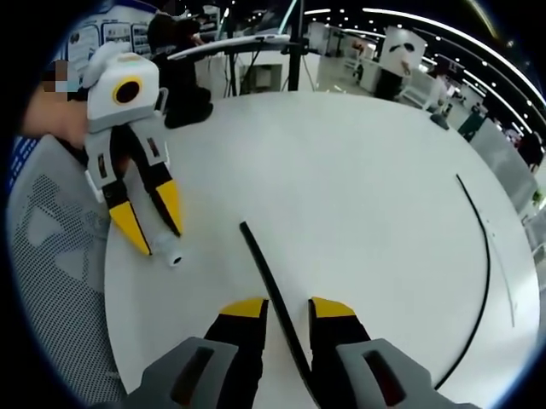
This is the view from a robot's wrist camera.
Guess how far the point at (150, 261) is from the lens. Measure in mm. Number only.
132

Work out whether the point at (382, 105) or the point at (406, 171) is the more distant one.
point at (382, 105)

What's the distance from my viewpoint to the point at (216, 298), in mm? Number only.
122

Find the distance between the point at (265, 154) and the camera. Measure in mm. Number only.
219

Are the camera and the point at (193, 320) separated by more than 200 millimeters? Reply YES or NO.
NO

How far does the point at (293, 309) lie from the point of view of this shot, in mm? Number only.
121

